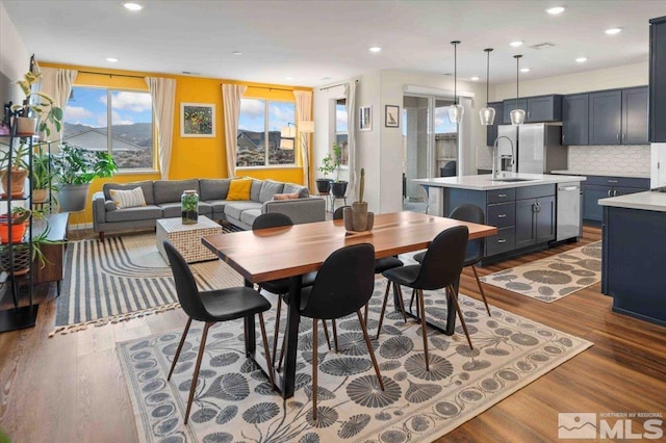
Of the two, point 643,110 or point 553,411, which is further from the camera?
point 643,110

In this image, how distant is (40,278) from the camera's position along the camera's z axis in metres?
3.95

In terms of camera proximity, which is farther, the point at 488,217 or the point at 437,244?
the point at 488,217

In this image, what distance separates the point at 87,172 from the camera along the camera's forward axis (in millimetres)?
6715

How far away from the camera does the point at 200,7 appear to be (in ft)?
14.3

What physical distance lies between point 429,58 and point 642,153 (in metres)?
3.93

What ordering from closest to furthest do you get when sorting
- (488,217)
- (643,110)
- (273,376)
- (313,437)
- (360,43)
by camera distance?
(313,437) < (273,376) < (488,217) < (360,43) < (643,110)

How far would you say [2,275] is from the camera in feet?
11.0

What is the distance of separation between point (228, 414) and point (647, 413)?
209 cm

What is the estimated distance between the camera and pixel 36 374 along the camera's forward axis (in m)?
2.62

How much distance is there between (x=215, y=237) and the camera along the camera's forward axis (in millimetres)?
2857

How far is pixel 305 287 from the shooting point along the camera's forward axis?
9.20 ft

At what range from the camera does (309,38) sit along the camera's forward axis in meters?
5.52

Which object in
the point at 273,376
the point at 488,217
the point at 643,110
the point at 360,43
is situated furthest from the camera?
the point at 643,110

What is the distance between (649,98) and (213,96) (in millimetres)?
6946

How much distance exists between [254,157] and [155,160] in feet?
6.40

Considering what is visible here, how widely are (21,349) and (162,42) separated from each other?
4.16 metres

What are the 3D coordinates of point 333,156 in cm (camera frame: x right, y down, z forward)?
(1, -133, 902)

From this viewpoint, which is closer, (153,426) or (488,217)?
(153,426)

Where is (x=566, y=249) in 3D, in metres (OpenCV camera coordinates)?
(3.02, 0.36, 5.71)

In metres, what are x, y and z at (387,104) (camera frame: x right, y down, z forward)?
(0.96, -2.06, 7.79)

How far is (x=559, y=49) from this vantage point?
6.18m

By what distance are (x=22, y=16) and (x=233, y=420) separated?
4.78m
